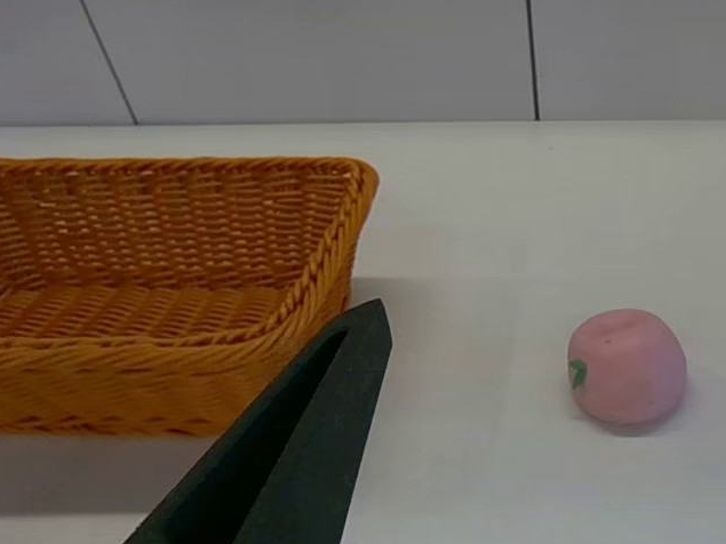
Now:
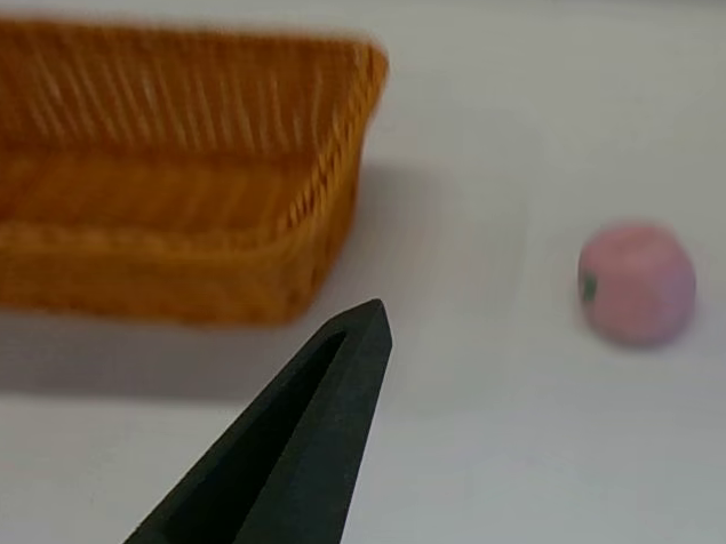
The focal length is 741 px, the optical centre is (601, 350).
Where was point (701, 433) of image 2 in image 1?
[701, 511]
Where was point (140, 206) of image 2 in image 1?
[136, 327]
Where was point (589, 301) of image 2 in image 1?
[579, 386]
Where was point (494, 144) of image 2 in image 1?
[482, 254]
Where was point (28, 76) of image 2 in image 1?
[36, 210]
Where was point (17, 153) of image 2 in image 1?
[20, 285]
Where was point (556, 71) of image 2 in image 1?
[539, 188]
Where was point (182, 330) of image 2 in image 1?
[171, 441]
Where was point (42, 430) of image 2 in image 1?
out of view
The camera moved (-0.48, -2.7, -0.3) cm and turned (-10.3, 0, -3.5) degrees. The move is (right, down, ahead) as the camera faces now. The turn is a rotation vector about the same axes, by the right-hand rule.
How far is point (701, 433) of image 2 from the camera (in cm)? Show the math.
Match in image 1: (701, 511)
Lens distortion: small
Without the rotation = (701, 511) rotated by (10.3, 0, 3.5) degrees = (693, 381)
Shift in y = 381 - 433 = -52 px
Pixels from centre = 381 - 350 = 31 px
Depth = (focal length * move down - pixels from centre * move ahead) / shift = (741 * (-2.7) - 31 * (-0.3)) / (-52) = (-2000.7 - (-9.3)) / (-52) = -1991.4 / (-52) = 38.3 cm
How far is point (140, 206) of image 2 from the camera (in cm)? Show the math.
Match in image 1: (136, 327)
Lens distortion: small
Without the rotation = (136, 327) rotated by (10.3, 0, 3.5) degrees = (131, 162)
Shift in y = 162 - 206 = -44 px
Pixels from centre = 162 - 350 = -188 px
Depth = (focal length * move down - pixels from centre * move ahead) / shift = (741 * (-2.7) - (-188) * (-0.3)) / (-44) = (-2000.7 - 56.4) / (-44) = -2057.1 / (-44) = 46.8 cm
